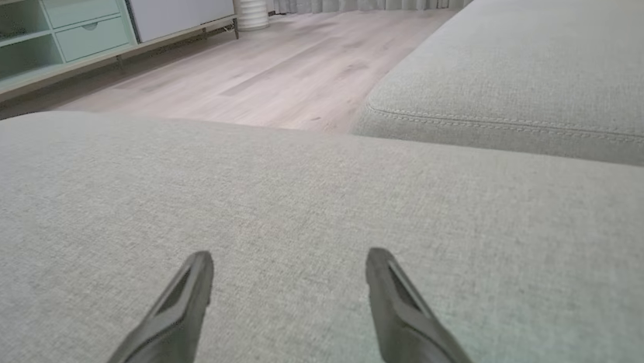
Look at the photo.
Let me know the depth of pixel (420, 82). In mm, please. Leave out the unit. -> 470
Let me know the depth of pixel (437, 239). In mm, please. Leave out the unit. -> 158
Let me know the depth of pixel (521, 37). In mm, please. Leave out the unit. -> 535
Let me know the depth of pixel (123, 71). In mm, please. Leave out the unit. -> 2314
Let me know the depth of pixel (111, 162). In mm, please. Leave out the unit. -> 257
